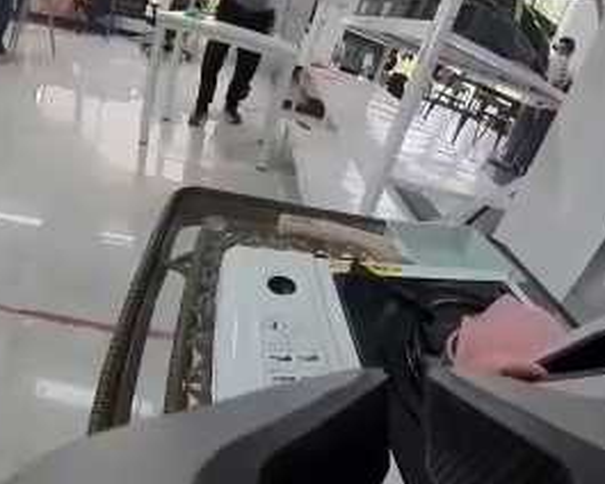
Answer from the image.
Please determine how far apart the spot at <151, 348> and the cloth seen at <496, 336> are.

303 mm.

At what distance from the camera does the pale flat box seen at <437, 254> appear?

551 mm.

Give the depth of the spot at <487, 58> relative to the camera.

716 mm.

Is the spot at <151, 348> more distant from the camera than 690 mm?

No.

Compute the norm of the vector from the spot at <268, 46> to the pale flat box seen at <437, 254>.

1768 mm.

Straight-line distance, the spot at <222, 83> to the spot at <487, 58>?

3177 mm.

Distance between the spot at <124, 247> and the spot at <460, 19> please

1467 mm.

